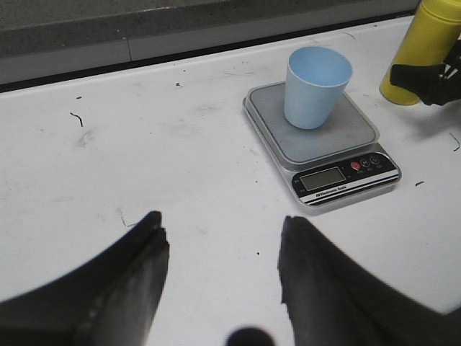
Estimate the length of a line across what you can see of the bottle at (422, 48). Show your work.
Real span ≈ 6.0 cm
Opposite edges: (403, 39), (443, 59)
Apparent span = √((443 − 403)² + (59 − 39)²) = 45 px
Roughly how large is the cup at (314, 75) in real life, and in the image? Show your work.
Real span ≈ 10.0 cm
Opposite edges: (291, 123), (329, 48)
Apparent span = √((329 − 291)² + (123 − 48)²) = 84 px
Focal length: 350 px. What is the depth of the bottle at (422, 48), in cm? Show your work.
Distance from the camera = focal length × real span / apparent span = 350 × 6.0 / 45 = 46.7 cm
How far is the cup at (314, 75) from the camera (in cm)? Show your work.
Distance from the camera = focal length × real span / apparent span = 350 × 10.0 / 84 = 41.7 cm
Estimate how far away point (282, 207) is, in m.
0.43
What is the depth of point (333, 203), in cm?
41.6
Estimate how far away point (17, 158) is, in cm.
44.9
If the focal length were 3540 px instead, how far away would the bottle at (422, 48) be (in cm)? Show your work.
Distance from the camera = focal length × real span / apparent span = 3540 × 6.0 / 45 = 472.0 cm
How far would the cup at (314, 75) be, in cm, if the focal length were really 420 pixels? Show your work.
Distance from the camera = focal length × real span / apparent span = 420 × 10.0 / 84 = 50.0 cm
